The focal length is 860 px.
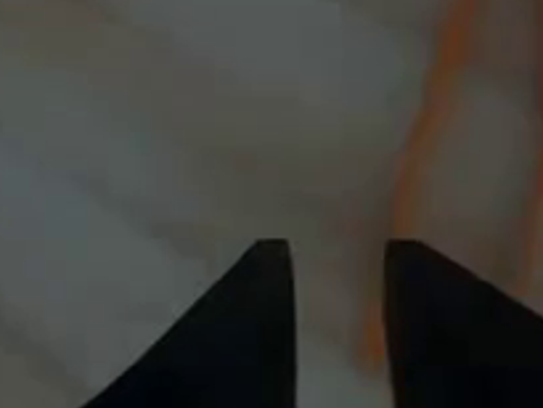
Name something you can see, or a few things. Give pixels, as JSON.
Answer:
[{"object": "orange band", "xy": [417, 162]}]

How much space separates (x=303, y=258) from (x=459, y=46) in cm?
4.5

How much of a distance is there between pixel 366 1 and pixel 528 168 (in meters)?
0.039

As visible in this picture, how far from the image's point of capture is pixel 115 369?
16.2cm

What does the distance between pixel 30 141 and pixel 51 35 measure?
0.066ft

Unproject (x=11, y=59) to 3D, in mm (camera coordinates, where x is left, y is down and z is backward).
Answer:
(48, -27, -158)

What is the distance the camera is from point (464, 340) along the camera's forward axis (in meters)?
0.078

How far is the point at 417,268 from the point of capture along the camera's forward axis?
96mm

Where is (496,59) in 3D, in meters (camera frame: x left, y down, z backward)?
(-0.038, -0.024, -0.144)

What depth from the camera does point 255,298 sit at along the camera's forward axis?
87 millimetres

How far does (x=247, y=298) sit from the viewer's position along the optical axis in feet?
0.286

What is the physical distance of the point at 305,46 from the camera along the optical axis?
149 mm

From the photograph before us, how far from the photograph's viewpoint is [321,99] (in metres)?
0.149

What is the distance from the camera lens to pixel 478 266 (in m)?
0.149

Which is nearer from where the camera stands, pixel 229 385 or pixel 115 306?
pixel 229 385

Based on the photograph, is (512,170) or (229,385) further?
(512,170)

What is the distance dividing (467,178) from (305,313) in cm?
3.7
